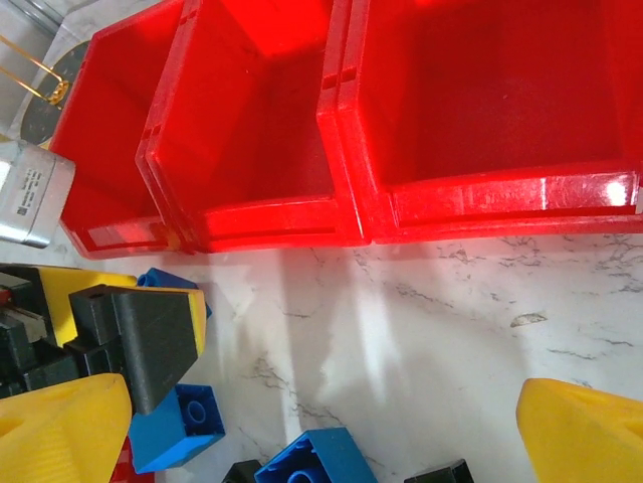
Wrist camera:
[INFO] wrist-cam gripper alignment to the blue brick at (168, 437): 8.2cm to the left, 10.7cm down
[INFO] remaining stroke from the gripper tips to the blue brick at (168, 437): 7.5cm
